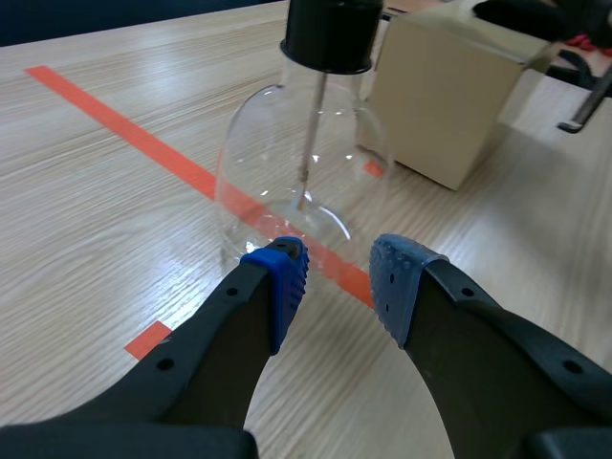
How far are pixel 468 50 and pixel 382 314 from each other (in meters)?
0.199

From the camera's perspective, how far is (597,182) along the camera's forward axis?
0.347 m

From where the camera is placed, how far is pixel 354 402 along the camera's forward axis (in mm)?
173

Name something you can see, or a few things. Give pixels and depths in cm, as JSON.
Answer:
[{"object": "flask", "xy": [301, 163], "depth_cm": 16.6}]

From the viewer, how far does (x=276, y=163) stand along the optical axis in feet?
0.546

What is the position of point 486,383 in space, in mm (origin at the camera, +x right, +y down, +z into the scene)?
(42, 35, 88)

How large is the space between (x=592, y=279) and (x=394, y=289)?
204 millimetres

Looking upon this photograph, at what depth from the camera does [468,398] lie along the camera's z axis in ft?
0.310

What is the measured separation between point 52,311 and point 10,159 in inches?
5.66

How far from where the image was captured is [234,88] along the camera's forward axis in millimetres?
382

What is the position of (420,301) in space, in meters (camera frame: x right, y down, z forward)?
(0.035, 0.020, 0.117)

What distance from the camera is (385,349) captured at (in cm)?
19.4

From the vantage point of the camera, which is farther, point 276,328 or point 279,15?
point 279,15

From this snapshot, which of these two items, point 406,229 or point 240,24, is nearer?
point 406,229

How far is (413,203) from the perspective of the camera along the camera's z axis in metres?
0.286

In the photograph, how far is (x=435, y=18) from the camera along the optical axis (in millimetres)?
271

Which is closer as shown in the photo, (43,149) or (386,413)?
(386,413)

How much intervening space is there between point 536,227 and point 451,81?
0.128 meters
